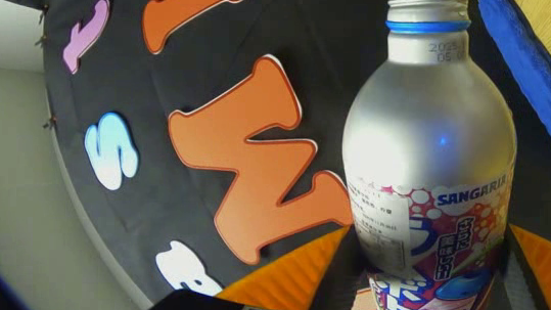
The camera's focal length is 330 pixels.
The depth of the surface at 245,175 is 62.2 centimetres.
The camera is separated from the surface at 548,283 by 7.3 centimetres.
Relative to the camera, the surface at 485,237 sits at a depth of 9.3 centimetres.
